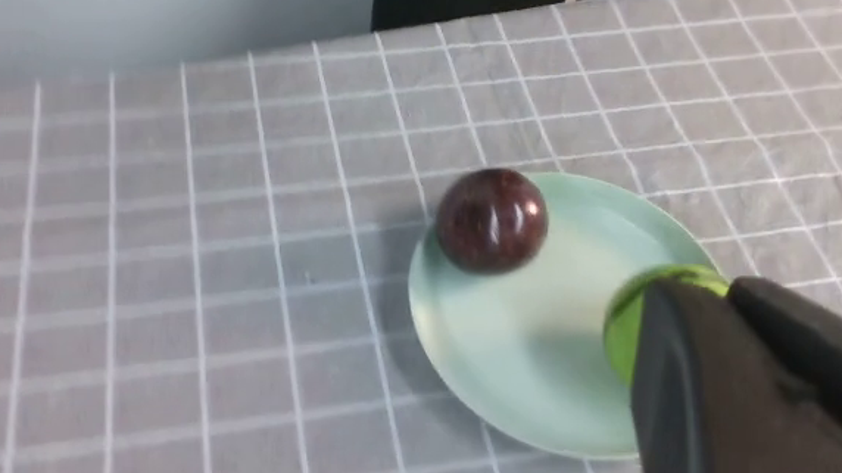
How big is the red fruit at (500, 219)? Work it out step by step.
Actual size ≈ 6.5 cm
Edge pixels: (435, 227), (546, 215)
Apparent size = sqrt((546 - 435)^2 + (227 - 215)^2) = 112 px
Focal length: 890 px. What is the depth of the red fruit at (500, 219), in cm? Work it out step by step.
Distance from the camera = focal length * actual size / apparent size = 890 * 6.5 / 112 = 51.7 cm
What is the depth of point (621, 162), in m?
0.616
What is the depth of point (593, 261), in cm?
55.5
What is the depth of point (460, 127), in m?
0.630
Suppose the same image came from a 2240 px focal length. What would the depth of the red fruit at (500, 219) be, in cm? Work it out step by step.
Distance from the camera = focal length * actual size / apparent size = 2240 * 6.5 / 112 = 130.0 cm
